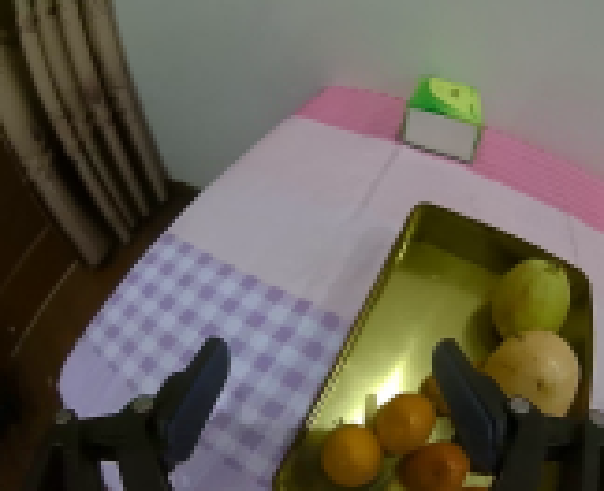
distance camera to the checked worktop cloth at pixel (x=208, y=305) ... 23.9 centimetres
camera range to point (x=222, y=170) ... 86.0 centimetres
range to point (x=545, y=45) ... 24.9 centimetres
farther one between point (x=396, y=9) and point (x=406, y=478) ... point (x=396, y=9)
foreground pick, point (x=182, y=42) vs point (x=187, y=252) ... point (x=187, y=252)
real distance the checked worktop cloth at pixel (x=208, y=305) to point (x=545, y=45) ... 52.3 centimetres
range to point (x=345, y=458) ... 13.6 centimetres
